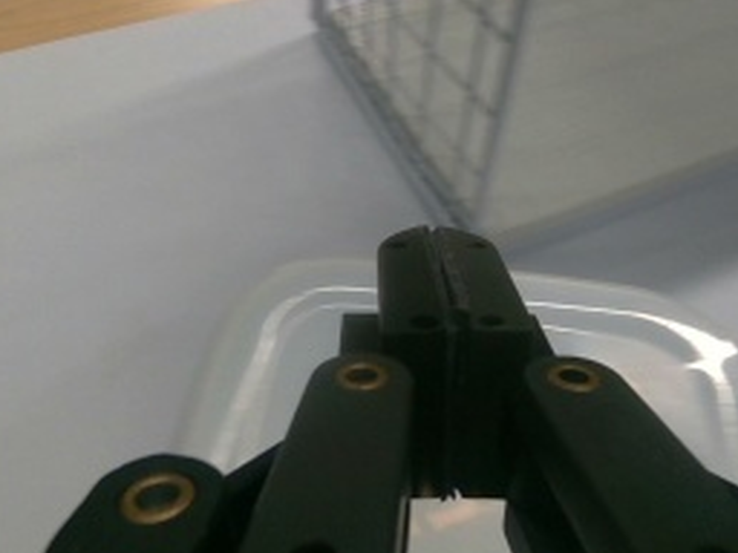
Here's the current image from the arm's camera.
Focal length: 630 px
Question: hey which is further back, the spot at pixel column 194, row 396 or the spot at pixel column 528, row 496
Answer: spot at pixel column 194, row 396

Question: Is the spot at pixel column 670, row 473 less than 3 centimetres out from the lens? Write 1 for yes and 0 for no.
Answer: 0

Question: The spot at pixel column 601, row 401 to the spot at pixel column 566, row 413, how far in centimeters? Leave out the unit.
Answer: 0.6

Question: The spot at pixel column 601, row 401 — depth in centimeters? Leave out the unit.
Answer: 7.2

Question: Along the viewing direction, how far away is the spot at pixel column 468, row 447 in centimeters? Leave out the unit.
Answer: 8.6

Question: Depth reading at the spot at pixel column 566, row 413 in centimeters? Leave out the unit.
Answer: 7.0

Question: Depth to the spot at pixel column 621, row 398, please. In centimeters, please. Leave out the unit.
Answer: 7.3

